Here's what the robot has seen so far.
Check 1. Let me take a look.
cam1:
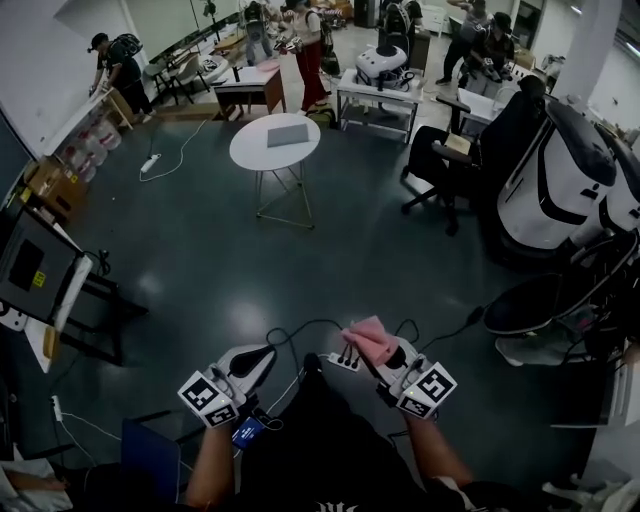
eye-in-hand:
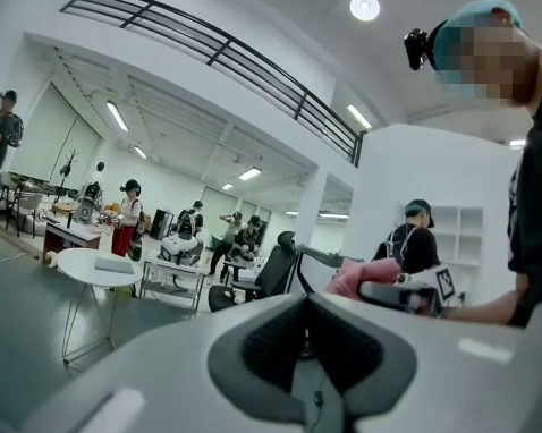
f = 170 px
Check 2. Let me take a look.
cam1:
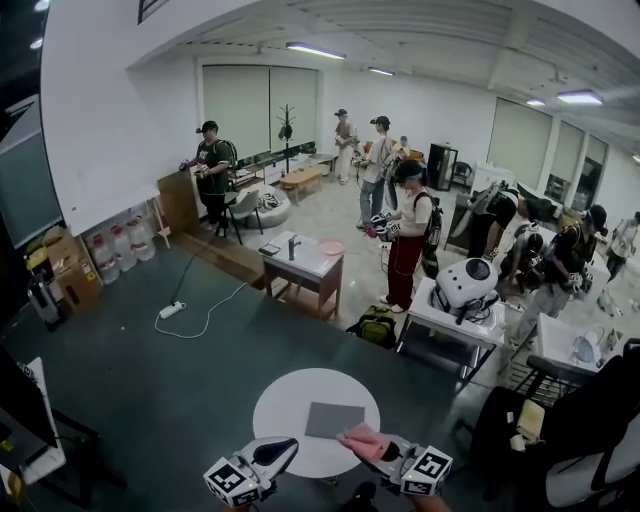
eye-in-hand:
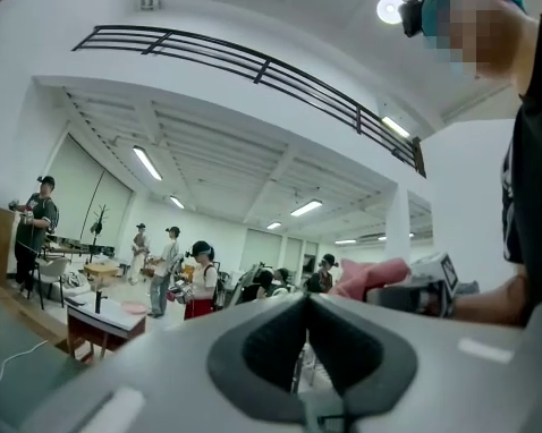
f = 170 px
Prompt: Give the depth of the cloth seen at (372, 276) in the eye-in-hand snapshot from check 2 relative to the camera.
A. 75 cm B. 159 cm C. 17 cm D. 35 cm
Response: C

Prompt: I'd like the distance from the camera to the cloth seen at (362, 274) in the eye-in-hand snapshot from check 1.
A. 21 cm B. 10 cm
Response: A

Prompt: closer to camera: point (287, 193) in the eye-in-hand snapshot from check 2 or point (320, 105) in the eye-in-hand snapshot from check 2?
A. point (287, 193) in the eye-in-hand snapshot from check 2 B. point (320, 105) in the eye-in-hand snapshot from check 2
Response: B

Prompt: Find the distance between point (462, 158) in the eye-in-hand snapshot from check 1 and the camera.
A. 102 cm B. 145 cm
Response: B

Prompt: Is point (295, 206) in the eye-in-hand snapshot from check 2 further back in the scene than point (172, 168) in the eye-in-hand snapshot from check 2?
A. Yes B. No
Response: A

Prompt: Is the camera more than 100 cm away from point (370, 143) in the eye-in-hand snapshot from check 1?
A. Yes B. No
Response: A

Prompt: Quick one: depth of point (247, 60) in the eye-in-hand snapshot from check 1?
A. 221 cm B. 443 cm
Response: A

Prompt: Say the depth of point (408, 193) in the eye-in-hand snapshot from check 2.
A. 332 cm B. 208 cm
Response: B

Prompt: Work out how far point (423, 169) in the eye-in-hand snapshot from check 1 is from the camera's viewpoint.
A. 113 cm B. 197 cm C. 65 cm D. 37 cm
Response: B

